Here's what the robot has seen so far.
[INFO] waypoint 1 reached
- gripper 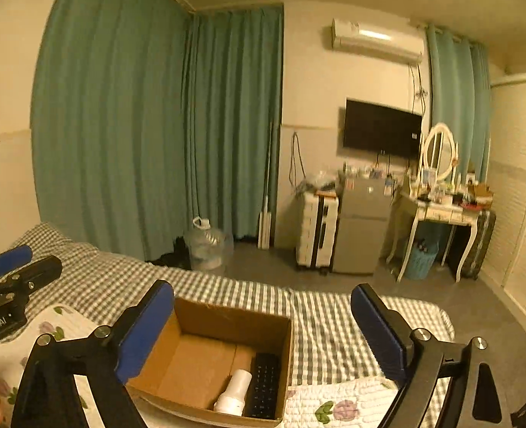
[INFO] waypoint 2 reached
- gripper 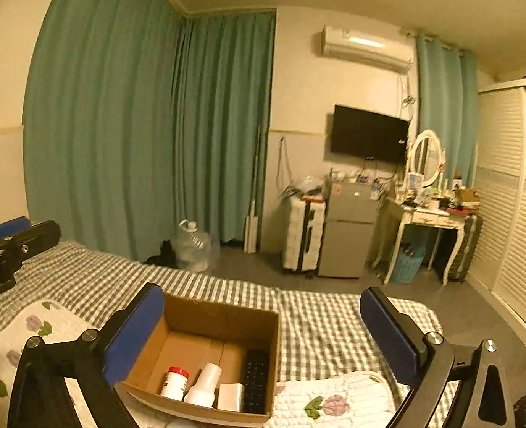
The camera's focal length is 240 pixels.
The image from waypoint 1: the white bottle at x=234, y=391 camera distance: 29 cm
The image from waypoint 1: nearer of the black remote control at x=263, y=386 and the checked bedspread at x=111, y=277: the black remote control
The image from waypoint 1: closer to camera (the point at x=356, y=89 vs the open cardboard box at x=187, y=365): the open cardboard box at x=187, y=365
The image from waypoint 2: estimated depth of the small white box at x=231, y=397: 28 cm
